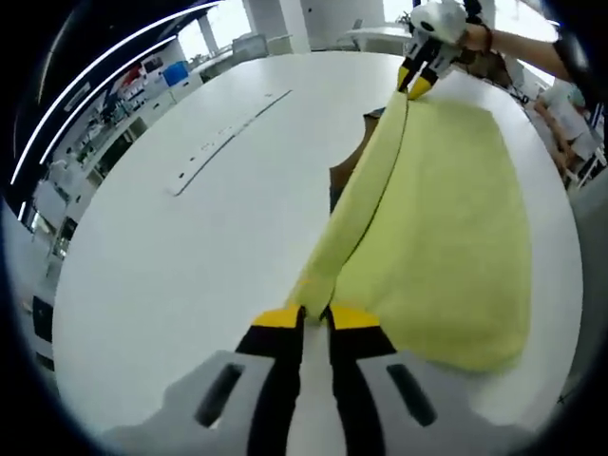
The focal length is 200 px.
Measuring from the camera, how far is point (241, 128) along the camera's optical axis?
285 mm

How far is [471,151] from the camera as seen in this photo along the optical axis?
17.8 centimetres

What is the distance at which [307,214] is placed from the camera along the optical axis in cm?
17.4

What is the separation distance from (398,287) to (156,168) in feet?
1.421

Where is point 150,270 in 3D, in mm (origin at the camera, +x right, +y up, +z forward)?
(-189, -53, 173)

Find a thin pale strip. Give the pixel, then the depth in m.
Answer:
(228, 133), 0.285 m

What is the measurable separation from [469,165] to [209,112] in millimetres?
514

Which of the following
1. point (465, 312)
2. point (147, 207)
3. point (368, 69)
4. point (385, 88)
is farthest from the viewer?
point (368, 69)

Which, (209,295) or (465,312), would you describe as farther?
(209,295)

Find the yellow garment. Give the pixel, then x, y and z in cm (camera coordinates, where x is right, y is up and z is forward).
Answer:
(446, 228), at (10.9, -0.3, 13.7)

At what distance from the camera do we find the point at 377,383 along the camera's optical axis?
4.8cm

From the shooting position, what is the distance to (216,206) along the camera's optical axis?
0.658ft

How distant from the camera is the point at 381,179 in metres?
0.177

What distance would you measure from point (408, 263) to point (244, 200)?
0.529 feet

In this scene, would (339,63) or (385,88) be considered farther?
(339,63)

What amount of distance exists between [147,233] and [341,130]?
11.55 inches

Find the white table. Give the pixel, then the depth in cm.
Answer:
[190,247], 17.9 cm

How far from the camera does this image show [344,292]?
0.126 meters

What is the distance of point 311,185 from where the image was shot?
191 mm

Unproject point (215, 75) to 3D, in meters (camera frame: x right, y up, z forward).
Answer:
(-1.406, 2.146, 2.041)
